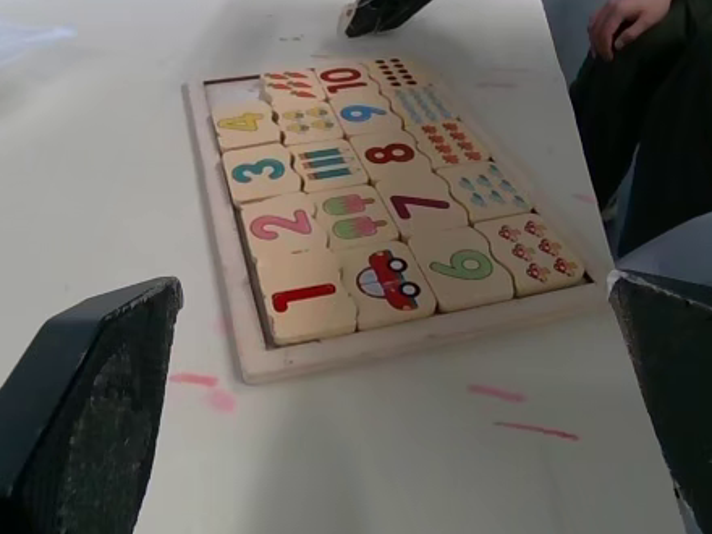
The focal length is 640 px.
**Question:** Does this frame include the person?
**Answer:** yes

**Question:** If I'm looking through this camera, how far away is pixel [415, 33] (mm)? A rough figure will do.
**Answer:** 385 millimeters

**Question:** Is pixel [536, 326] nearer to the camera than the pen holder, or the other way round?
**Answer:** I don't see the pen holder anywhere in the frame.

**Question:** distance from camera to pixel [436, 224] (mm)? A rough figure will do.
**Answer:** 241 millimeters

